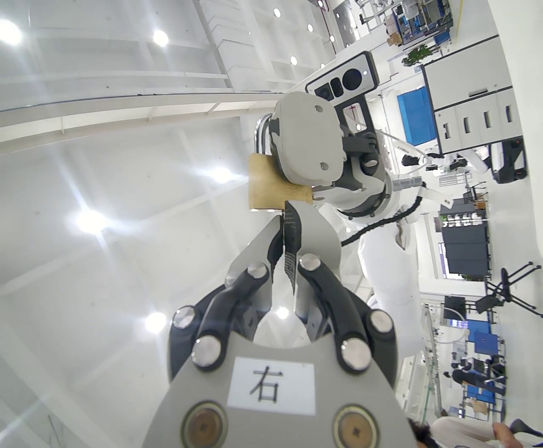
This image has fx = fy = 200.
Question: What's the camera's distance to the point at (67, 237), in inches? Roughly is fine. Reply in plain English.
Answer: Along the camera's viewing axis, the point at (67, 237) is 84 inches out.

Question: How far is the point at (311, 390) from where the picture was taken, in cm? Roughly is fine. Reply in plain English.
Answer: The point at (311, 390) lies at roughly 6 centimetres from the camera.

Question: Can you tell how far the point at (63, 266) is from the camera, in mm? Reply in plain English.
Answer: Along the camera's viewing axis, the point at (63, 266) is 2088 millimetres out.

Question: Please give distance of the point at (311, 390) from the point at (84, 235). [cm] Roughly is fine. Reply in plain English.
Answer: The vector from the point at (311, 390) to the point at (84, 235) has a length of 319 centimetres.

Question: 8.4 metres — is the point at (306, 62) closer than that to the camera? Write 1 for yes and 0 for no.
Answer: 1

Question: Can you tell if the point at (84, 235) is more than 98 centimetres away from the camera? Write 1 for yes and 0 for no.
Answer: 1

